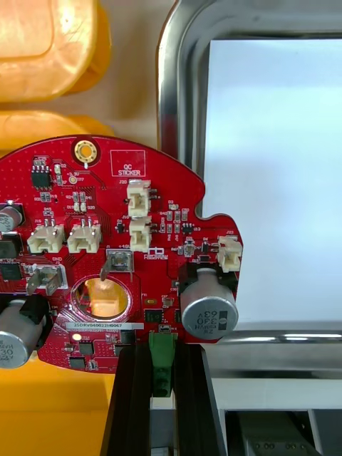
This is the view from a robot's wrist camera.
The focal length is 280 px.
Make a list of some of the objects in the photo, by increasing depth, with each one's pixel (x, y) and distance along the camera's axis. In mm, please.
yellow plastic bin: [50, 49]; 100 mm
yellow plastic bin: [18, 129]; 111 mm
metal tray: [189, 28]; 128 mm
white paper sheet: [273, 159]; 178 mm
yellow plastic bin: [45, 409]; 281 mm

